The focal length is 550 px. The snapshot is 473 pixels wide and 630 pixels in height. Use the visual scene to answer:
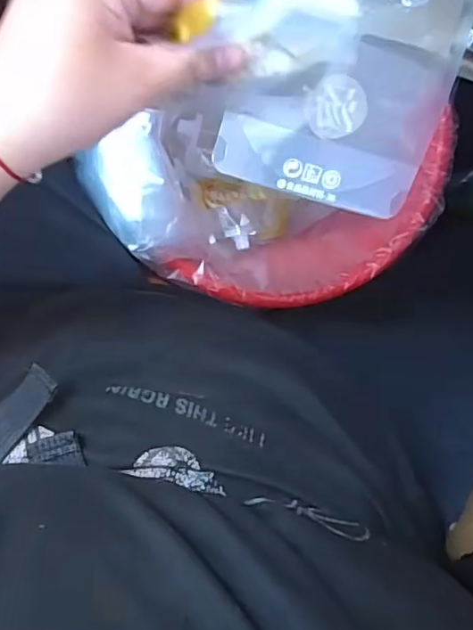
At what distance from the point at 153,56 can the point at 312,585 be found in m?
0.232

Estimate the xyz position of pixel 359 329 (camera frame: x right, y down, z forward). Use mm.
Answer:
(124, 14, 567)

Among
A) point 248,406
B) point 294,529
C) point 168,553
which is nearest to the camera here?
point 168,553

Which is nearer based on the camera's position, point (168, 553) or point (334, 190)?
point (168, 553)

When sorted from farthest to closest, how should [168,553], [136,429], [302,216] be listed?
[302,216]
[136,429]
[168,553]

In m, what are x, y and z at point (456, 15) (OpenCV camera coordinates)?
(0.119, -0.162, 0.293)

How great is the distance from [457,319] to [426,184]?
0.156m

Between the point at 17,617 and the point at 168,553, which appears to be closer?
the point at 17,617

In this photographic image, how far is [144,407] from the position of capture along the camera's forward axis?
0.301 m

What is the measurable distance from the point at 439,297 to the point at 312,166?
10.43 inches

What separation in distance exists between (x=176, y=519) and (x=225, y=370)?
0.421 ft

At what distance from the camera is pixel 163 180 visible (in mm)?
497

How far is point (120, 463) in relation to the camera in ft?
0.892

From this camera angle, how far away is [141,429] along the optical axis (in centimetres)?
29.2

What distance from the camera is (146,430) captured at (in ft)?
0.954

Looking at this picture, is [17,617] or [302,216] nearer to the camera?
[17,617]

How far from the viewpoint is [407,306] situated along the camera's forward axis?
54.3cm

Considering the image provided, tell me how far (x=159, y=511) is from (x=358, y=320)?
0.375 m

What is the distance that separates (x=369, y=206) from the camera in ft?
1.063

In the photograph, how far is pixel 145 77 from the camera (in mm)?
236

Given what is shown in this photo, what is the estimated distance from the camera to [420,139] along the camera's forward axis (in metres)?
0.313

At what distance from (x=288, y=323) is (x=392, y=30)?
1.104 feet

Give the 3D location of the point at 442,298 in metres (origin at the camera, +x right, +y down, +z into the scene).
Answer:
(0.191, -0.016, 0.523)
